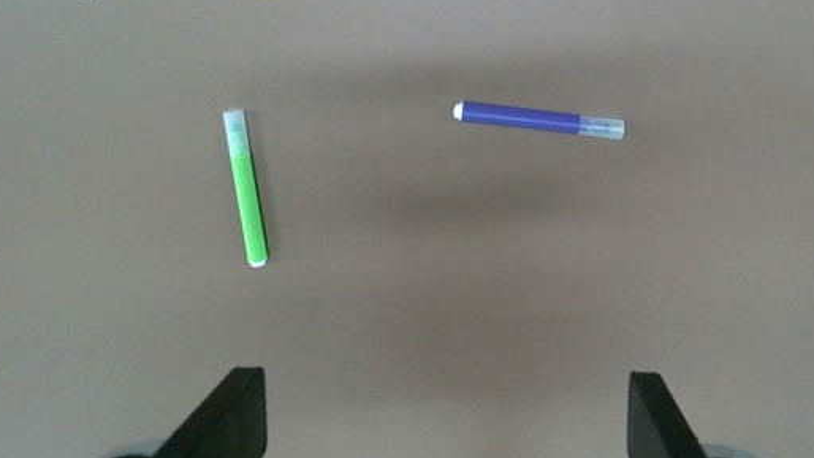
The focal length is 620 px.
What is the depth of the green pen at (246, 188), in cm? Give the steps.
Real size ≈ 13.4 cm
Endpoints: (233, 109), (259, 267)
Size in pixels = √((259 - 233)² + (267 - 109)²) = 160 px
Distance from the camera = focal length · real size / size in pixels = 620 · 13.4 / 160 = 51.9 cm
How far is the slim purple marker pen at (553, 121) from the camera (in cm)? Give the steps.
Real size ≈ 13.5 cm
Endpoints: (453, 110), (625, 129)
Size in pixels = √((625 - 453)² + (129 - 110)²) = 173 px
Distance from the camera = focal length · real size / size in pixels = 620 · 13.5 / 173 = 48.4 cm
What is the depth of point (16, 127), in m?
0.477
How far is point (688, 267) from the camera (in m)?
0.520
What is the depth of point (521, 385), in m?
0.554
